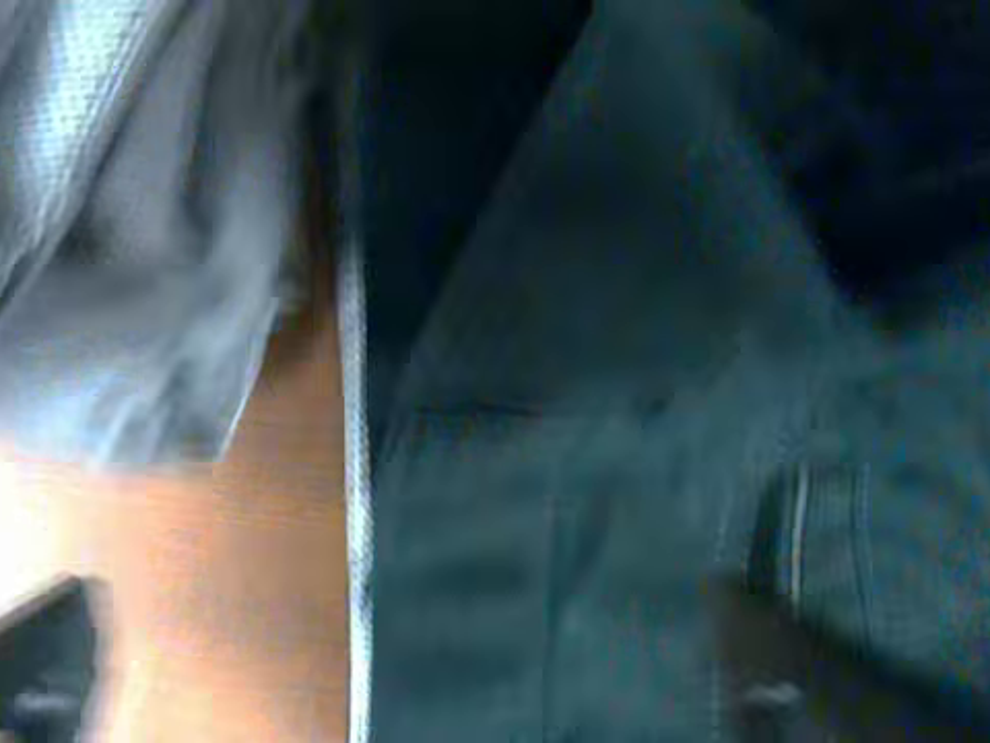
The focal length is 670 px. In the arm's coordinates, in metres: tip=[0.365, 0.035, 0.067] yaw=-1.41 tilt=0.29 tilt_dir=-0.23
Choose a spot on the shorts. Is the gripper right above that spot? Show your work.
Shorts: at (638, 415)
Going straight down, the gripper lands at: (374, 450)
Offset right in the image ≈ 0.070 m
Offset up in the image ≈ 0.008 m
Image right, in the arm's axes = (cos(yaw), sin(yaw)) = (cos(-1.41), sin(-1.41)) = (0.160, -0.987)
Image up, in the arm's axes = (-sin(yaw), cos(yaw)) = (0.987, 0.160)
Move = offset right * image right + offset up * image up = 0.070 * (0.160, -0.987) + 0.008 * (0.987, 0.160) = (0.019, -0.068) m
Goal = tip + move = (0.365, 0.035) + (0.019, -0.068) = (0.384, -0.033) m
Length of the move = sqrt(0.019^2 + (-0.068)^2) = 0.071 m
Lined up (within 0.02 m)? 0.071 >= 0.02, so no
